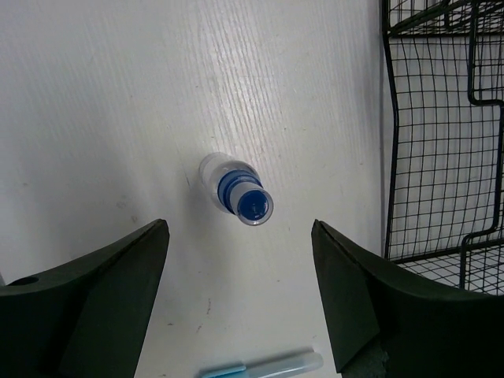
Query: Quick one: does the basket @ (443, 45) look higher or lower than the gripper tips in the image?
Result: The basket @ (443, 45) is higher in the image.
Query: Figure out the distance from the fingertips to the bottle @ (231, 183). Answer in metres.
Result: About 0.02 metres from the bottle @ (231, 183).
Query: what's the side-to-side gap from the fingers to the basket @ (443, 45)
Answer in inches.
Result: About 7 inches right.
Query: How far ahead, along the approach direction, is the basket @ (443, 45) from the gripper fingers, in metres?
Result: 0.20 metres ahead.
